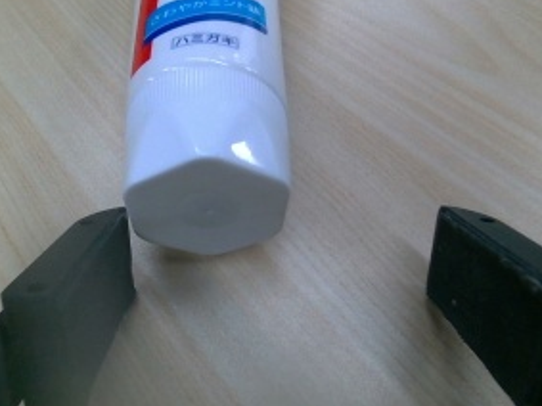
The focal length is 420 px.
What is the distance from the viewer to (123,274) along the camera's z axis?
87mm

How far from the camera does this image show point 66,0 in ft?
0.523

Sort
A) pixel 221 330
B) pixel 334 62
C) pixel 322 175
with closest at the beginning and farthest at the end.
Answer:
pixel 221 330
pixel 322 175
pixel 334 62

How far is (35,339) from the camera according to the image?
60 mm

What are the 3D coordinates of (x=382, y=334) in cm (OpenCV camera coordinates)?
(2.7, 3.2, 10.3)

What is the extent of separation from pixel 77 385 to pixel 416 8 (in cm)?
16.7

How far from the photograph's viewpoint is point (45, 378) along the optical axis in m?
0.062

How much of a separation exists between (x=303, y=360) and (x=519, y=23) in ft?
0.483

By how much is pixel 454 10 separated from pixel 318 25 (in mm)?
53

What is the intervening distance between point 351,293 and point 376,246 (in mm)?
15

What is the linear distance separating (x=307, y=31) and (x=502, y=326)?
12.0 cm

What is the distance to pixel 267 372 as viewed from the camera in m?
0.097

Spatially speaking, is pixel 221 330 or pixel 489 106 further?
pixel 489 106

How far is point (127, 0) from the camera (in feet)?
0.527

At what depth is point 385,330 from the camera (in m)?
0.103

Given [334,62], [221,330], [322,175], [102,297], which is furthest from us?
[334,62]

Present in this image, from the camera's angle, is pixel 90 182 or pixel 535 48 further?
pixel 535 48

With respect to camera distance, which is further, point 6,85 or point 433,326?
point 6,85

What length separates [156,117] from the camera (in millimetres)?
85

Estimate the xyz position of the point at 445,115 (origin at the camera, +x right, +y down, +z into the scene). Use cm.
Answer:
(5.5, -2.8, 13.7)

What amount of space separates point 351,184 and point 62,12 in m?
0.129

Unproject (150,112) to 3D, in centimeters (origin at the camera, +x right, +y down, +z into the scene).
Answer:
(-2.6, -1.9, 8.7)

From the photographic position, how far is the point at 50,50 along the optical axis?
0.145m
